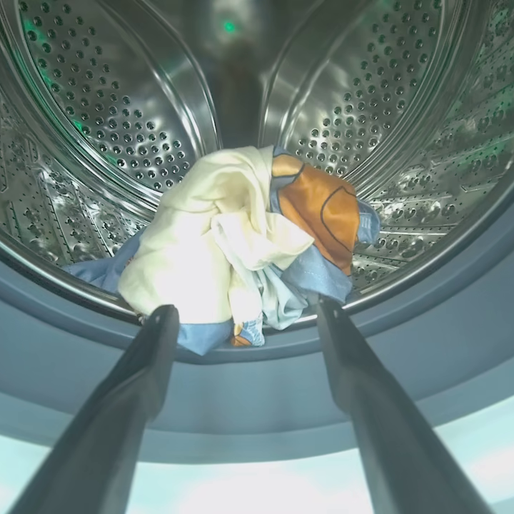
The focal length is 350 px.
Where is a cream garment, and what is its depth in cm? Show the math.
Position in the image: (215, 230)
Opposite edges: (161, 199), (259, 268)
Span in pixels = √((259 - 161)² + (268 - 199)²) = 120 px
Real span ≈ 6.3 cm
Distance from the camera = focal length × real span / span in pixels = 350 × 6.3 / 120 = 18.4 cm
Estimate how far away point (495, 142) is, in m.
0.318
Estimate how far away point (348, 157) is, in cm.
43.9
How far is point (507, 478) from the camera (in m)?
0.173
